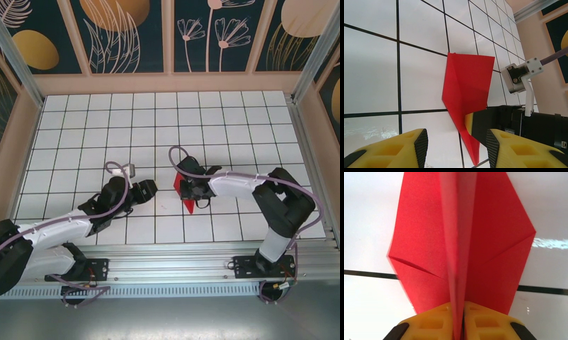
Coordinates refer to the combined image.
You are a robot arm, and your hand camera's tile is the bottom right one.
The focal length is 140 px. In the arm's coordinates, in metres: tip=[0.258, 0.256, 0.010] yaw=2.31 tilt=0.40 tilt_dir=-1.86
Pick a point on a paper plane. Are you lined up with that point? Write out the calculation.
Paper plane: pixel (494, 249)
Spot straight below the gripper: (459, 307)
Offset right in the picture ≈ 0.023 m
Offset up in the picture ≈ 0.040 m
Picture right, in the arm's axes = (cos(yaw), sin(yaw)) = (cos(2.31), sin(2.31)) = (-0.674, 0.739)
Picture up, in the arm's axes = (-sin(yaw), cos(yaw)) = (-0.739, -0.674)
Move = offset right × picture right + offset up × picture up = 0.023 × (-0.674, 0.739) + 0.040 × (-0.739, -0.674) = (-0.045, -0.010) m
Target = tip + move = (0.258, 0.256) + (-0.045, -0.010) = (0.213, 0.246) m
Length of the move = √((-0.045)² + (-0.010)²) = 0.046 m
Lined up (within 0.02 m)? 0.046 ≥ 0.02, so no
